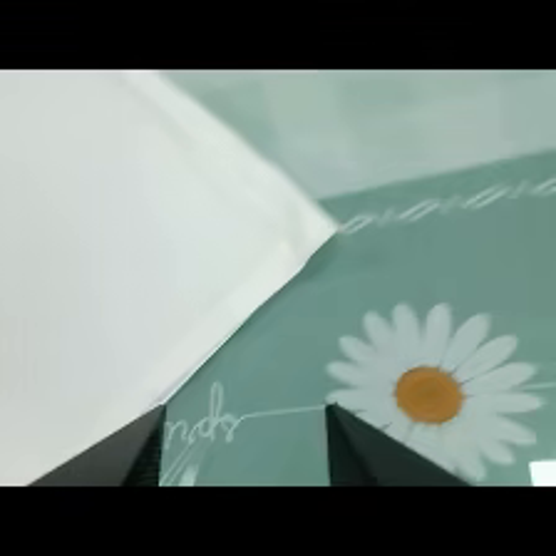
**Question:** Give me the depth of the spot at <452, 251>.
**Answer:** 0.319 m.

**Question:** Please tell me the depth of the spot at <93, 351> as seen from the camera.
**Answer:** 0.396 m.

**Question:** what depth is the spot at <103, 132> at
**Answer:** 0.360 m.

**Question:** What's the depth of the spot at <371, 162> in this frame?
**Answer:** 0.323 m.

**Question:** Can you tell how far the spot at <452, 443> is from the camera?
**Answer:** 0.341 m.

